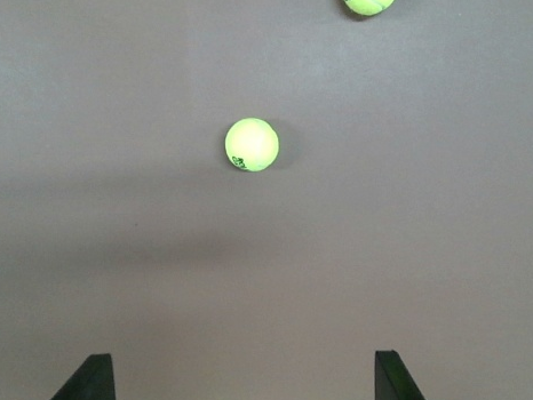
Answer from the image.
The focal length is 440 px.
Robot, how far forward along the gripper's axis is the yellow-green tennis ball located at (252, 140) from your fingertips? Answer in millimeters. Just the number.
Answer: 396
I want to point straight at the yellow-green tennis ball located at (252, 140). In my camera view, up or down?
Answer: up
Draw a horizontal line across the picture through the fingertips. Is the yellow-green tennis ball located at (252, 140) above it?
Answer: yes
